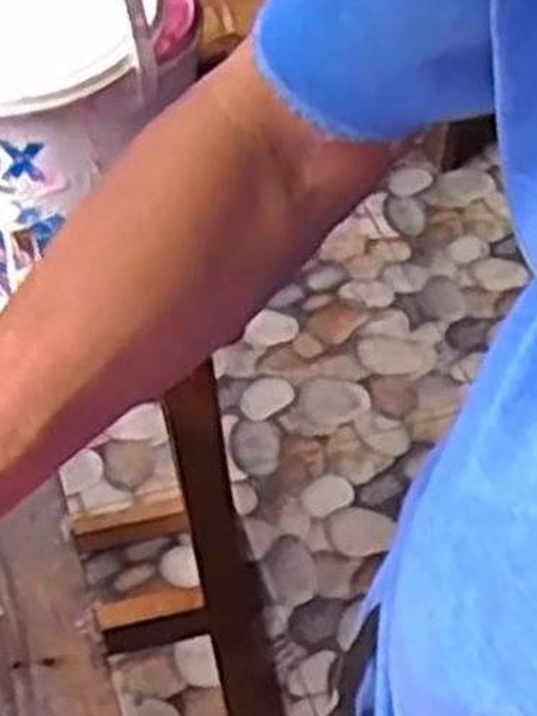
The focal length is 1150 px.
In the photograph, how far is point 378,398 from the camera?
1745 mm

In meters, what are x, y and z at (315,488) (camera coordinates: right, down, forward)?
(0.068, 0.187, 1.631)

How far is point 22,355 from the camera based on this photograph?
1.236 feet

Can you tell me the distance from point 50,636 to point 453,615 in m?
0.350

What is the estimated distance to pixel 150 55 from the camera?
66.3 cm

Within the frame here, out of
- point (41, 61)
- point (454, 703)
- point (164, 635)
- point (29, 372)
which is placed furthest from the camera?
point (164, 635)

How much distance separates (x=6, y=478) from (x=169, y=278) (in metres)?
0.083

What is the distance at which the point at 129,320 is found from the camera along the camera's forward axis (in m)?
0.378

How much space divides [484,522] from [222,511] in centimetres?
80.4

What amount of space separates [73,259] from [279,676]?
3.713ft

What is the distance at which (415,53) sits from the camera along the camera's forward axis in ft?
1.103

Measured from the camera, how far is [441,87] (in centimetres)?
35.5

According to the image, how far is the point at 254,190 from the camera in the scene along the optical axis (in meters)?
0.391

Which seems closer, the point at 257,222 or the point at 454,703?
the point at 454,703

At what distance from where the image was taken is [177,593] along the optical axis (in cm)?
152.5

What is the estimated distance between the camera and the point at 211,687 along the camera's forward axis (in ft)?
4.565

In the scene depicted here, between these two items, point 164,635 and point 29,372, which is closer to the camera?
point 29,372

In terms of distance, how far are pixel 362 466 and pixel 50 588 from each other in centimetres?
104.2

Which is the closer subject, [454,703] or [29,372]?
[454,703]

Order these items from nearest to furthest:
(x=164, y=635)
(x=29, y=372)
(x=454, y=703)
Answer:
(x=454, y=703)
(x=29, y=372)
(x=164, y=635)

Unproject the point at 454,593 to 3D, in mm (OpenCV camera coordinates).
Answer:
(55, 69, 334)

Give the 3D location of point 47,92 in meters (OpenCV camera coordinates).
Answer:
(-0.121, -0.146, 0.643)

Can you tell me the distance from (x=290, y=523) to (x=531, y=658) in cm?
130.4
